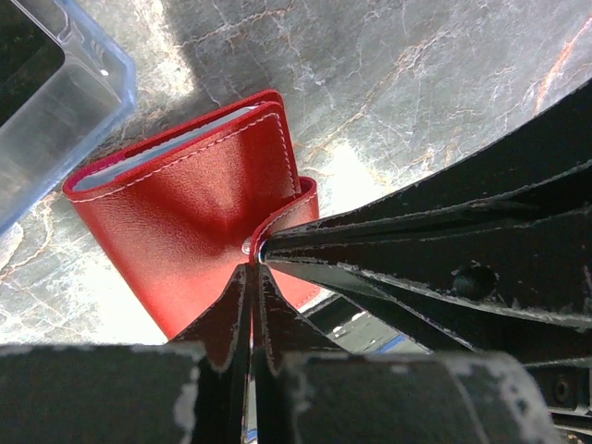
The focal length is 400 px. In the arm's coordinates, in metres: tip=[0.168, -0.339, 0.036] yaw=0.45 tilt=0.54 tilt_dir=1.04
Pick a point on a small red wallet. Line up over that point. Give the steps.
Small red wallet: pixel (181, 201)
Going straight down, the gripper lands at: (241, 257)
Gap right in the picture ≈ -0.021 m
Gap up in the picture ≈ 0.030 m
Picture right, in the arm's axes = (cos(yaw), sin(yaw)) = (cos(0.45), sin(0.45)) = (0.900, 0.435)
Picture up, in the arm's axes = (-sin(yaw), cos(yaw)) = (-0.435, 0.900)
Move = gap right × picture right + gap up × picture up = -0.021 × (0.900, 0.435) + 0.030 × (-0.435, 0.900) = (-0.032, 0.018) m
Goal = tip + move = (0.168, -0.339) + (-0.032, 0.018) = (0.136, -0.321) m
Distance to move = √((-0.032)² + 0.018²) = 0.037 m
Lined up before moving (within 0.02 m)? 0.037 ≥ 0.02, so no
